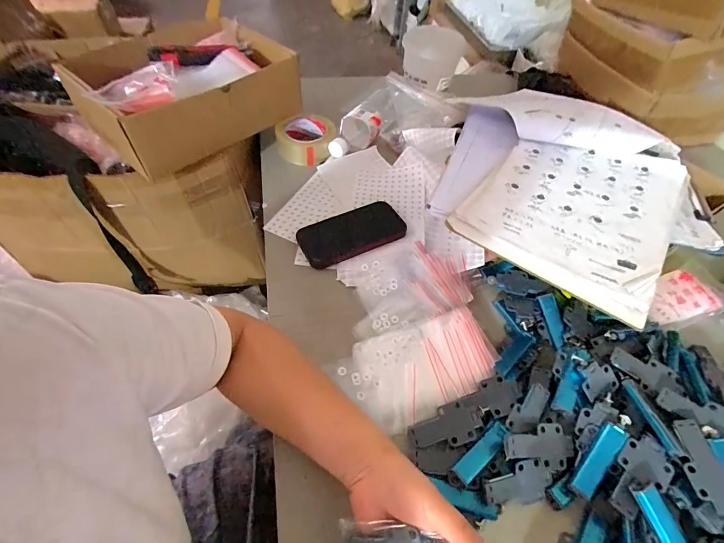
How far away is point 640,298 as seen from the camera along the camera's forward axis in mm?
369

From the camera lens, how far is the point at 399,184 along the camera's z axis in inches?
25.14

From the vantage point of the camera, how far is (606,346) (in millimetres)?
432

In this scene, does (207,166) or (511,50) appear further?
(511,50)

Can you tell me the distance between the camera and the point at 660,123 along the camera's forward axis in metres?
0.723

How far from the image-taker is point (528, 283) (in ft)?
1.660

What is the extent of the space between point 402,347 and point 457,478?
5.89 inches

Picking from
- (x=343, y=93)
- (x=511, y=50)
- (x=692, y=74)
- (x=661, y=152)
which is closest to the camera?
(x=661, y=152)

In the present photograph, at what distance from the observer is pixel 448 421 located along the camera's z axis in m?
0.388

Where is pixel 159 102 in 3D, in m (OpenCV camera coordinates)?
(-0.297, -0.248, 0.524)

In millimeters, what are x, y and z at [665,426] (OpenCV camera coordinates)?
(307, 157, 362)

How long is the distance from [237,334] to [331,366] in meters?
0.119

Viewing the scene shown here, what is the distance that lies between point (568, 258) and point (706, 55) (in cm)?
58.4

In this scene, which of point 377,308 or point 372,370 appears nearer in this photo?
point 372,370

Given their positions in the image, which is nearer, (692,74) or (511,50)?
(692,74)

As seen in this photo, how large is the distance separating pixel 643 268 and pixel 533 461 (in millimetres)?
240

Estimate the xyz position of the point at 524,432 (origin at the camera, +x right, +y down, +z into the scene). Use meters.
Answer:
(0.167, 0.166, 0.369)

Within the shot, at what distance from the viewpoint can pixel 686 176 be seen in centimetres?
49.2

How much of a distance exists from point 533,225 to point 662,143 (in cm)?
28.7

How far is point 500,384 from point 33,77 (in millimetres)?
1155

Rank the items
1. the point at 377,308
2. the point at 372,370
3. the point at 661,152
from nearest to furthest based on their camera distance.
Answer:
1. the point at 372,370
2. the point at 377,308
3. the point at 661,152

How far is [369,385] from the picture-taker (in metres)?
0.422

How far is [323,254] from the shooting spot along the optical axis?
0.541 m
